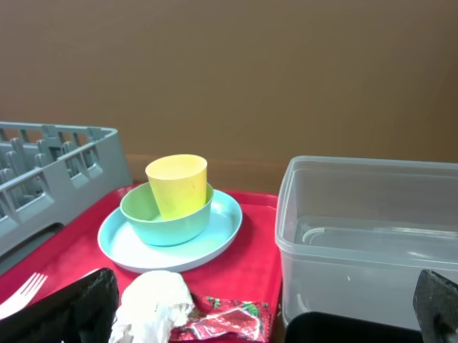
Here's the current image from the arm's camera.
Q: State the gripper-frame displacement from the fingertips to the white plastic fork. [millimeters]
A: 251 mm to the left; 177 mm down; 154 mm forward
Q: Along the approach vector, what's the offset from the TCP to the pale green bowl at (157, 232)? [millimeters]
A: 226 mm
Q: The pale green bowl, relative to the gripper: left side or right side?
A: Left
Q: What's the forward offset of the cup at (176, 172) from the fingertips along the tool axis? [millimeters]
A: 280 mm
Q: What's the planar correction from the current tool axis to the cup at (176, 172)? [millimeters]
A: 114 mm to the left; 93 mm down
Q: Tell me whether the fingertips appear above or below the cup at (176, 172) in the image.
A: Below
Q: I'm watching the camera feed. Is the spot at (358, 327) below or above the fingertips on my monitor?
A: Below
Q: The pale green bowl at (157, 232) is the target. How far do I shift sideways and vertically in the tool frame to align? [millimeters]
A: 128 mm to the left; 145 mm down
